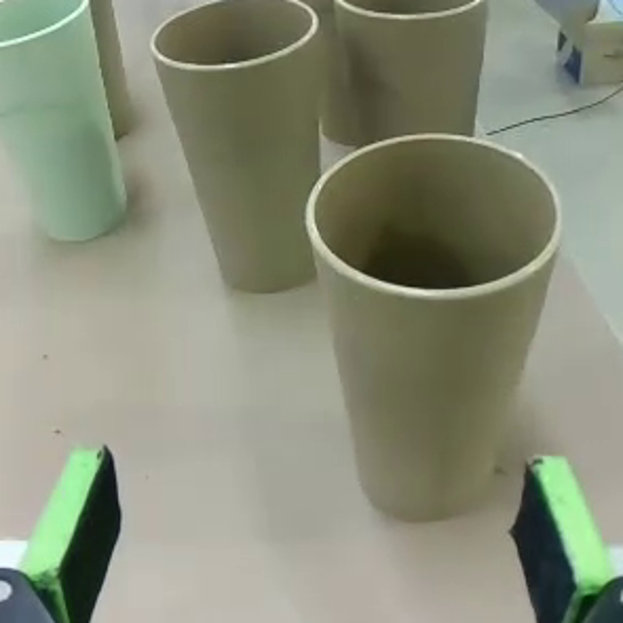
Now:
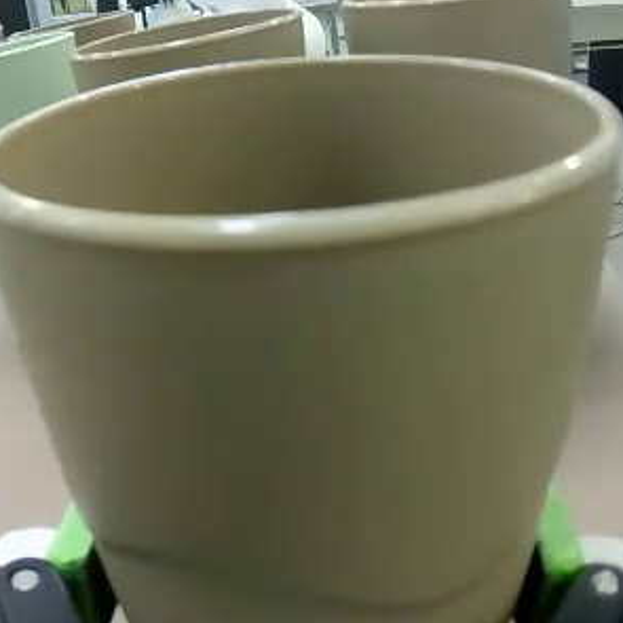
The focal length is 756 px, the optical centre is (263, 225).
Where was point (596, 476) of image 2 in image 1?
hidden
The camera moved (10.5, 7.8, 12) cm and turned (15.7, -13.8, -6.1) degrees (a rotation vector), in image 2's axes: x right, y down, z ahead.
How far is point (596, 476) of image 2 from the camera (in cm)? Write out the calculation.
In image 1: hidden, so can't triangulate
Depth ≈ 24.1 cm
